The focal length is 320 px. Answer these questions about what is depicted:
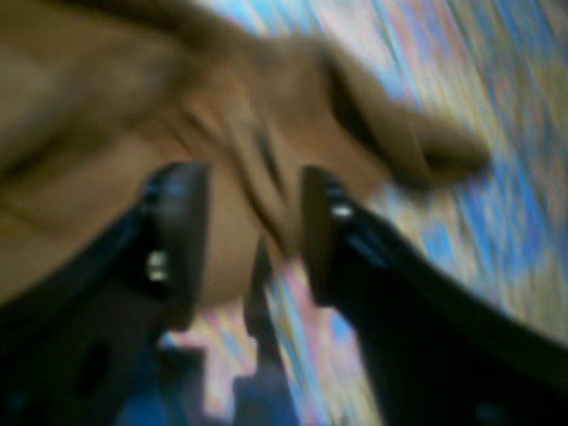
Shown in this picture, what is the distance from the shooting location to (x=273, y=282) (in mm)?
205

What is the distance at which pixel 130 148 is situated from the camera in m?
0.17

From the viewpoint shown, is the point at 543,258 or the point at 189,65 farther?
the point at 543,258

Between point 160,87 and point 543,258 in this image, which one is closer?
point 160,87

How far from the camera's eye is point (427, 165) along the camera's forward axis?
0.938ft

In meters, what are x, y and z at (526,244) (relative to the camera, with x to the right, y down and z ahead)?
(0.220, 0.029, 0.321)

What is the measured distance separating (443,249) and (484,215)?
0.06 meters

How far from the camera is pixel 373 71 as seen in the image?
0.948 ft

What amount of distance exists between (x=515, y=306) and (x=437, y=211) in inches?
4.17

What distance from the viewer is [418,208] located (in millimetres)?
274

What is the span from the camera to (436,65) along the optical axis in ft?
1.07

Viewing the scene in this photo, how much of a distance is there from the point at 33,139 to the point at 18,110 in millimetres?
24

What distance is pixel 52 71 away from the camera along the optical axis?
0.18 meters

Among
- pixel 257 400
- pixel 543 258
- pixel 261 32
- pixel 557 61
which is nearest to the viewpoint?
pixel 257 400

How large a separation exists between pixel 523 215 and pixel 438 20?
0.692 feet

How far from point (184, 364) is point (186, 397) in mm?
16

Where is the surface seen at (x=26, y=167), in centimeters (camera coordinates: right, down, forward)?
(-12.8, -2.3, 14.8)

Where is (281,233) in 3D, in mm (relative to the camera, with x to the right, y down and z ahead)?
(-2, 13, 212)

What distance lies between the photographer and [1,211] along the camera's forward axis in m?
0.14

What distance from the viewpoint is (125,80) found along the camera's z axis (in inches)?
7.50

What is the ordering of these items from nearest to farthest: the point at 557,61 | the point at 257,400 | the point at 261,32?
1. the point at 257,400
2. the point at 261,32
3. the point at 557,61

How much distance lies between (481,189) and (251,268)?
233 millimetres

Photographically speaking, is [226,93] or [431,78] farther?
[431,78]
